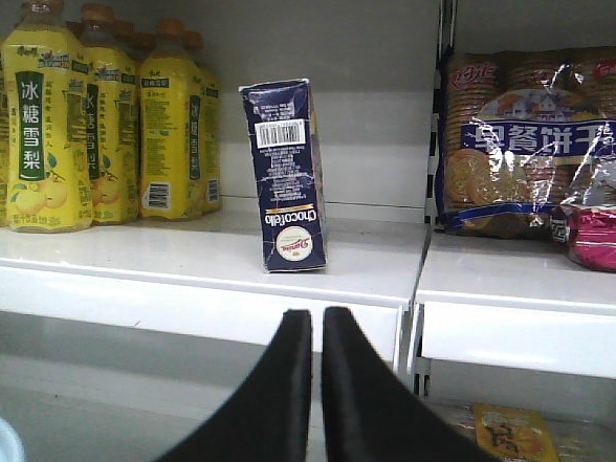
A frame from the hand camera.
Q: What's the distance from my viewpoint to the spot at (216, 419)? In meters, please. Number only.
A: 0.075
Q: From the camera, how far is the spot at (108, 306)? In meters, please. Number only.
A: 0.327
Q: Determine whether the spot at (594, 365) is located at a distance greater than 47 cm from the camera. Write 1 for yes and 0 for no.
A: 0
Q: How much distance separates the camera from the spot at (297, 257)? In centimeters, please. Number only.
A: 33.3
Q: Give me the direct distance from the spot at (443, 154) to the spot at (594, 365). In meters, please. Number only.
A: 0.320
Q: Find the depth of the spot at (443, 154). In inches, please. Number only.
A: 20.9
